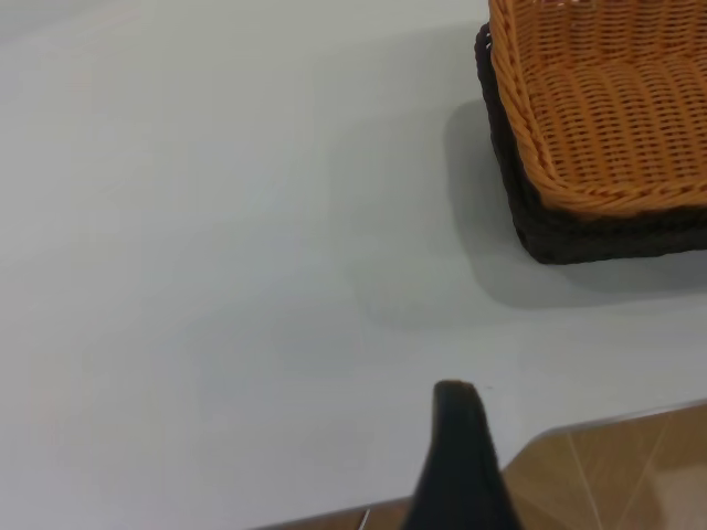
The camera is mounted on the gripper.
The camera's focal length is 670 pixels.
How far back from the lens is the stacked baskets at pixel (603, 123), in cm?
Looks like 53.8 cm.

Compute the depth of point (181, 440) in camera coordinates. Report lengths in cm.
About 47.0 cm.

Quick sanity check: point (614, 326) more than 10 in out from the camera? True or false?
true

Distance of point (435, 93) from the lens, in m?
0.603 m.

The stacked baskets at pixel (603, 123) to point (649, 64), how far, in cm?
About 7.6 cm, straight-line.

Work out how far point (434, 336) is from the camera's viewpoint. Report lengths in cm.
The camera is 50.3 cm from point (434, 336).

